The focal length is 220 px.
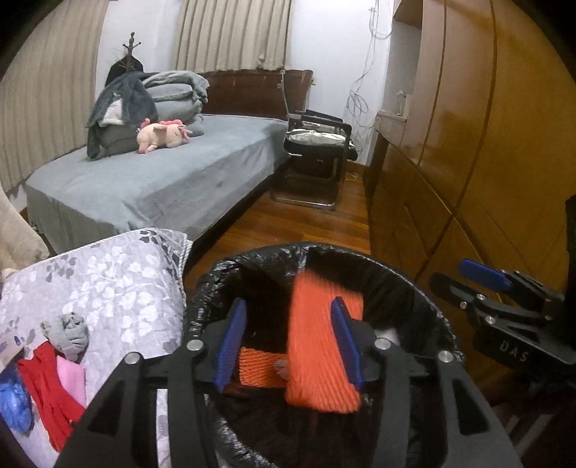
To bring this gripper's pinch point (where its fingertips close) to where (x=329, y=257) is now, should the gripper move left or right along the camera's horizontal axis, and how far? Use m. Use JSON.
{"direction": "right", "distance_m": 0.064}

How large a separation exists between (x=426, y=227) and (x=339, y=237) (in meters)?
0.738

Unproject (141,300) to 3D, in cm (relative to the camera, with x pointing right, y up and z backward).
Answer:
(-18.8, -7.1, -23.2)

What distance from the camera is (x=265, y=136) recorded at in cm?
137.3

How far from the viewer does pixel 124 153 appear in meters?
0.969

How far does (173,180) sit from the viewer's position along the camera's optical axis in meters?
0.683

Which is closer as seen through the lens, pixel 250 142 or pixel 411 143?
pixel 411 143

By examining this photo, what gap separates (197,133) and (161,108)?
1.006 feet

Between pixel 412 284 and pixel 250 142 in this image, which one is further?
pixel 250 142

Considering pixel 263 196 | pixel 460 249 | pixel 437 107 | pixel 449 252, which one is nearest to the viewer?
pixel 460 249

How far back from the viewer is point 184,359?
0.064 meters

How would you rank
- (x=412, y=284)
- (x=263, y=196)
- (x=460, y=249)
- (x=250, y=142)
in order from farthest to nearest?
(x=263, y=196), (x=250, y=142), (x=460, y=249), (x=412, y=284)

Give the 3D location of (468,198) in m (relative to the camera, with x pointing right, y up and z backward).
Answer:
(0.401, 0.104, -0.361)

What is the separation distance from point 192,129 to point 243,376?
1.359m

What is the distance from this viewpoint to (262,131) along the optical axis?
1406 millimetres

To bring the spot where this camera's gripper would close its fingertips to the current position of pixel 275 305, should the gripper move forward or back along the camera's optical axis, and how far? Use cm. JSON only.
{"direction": "forward", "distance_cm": 17.5}

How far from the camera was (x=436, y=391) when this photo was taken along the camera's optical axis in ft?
0.158

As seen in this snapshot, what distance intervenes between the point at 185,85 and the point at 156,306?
1354 millimetres

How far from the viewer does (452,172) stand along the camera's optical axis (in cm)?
43.9

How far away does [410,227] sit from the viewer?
2.286 ft

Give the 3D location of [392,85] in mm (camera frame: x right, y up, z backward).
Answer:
(1006, 1534, -1521)

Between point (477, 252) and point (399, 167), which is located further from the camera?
point (399, 167)

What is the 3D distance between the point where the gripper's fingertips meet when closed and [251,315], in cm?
18.6

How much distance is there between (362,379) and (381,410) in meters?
0.017

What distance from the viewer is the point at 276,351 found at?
342 mm

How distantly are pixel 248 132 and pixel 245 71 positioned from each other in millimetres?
1213

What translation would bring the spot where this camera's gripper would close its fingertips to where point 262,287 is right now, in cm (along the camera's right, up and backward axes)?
(-3.3, -2.0, -15.5)
